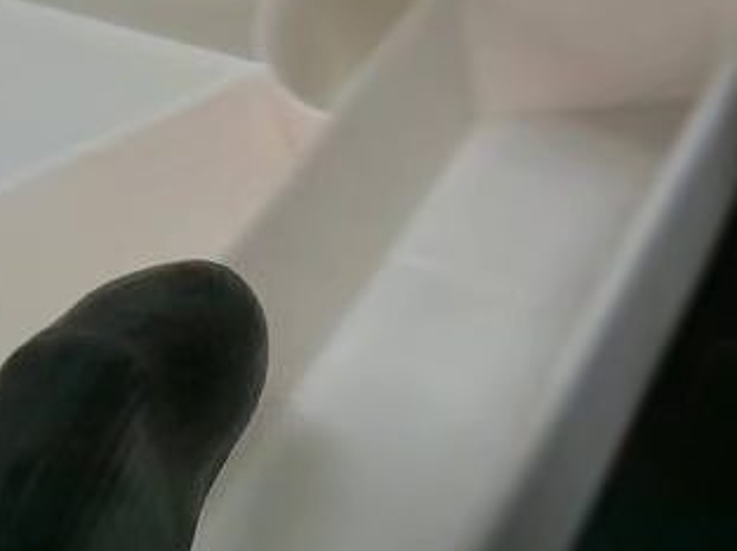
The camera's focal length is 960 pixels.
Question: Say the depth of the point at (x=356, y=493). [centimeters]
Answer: Somewhere near 13.1 centimeters.

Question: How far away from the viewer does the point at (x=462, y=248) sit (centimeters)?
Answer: The camera is 15.7 centimeters from the point at (x=462, y=248).

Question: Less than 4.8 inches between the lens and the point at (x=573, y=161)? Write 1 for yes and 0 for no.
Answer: 0

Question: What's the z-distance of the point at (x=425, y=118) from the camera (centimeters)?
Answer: Its depth is about 16.0 centimeters.

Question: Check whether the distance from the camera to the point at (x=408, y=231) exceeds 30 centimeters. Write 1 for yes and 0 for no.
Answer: 0

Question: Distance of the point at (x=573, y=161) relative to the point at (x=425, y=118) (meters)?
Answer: Approximately 0.027 meters.

